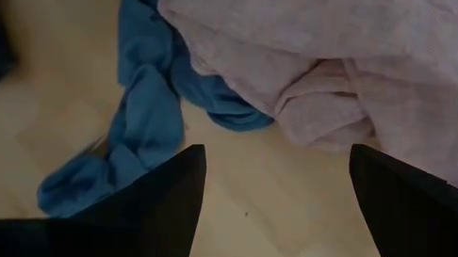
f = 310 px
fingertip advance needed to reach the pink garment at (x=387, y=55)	7.0 cm
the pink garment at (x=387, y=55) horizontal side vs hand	right
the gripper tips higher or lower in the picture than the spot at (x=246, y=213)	higher
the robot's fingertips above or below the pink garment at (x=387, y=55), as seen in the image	below
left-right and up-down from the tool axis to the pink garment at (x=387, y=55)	right by 6.5 cm / up by 2.2 cm
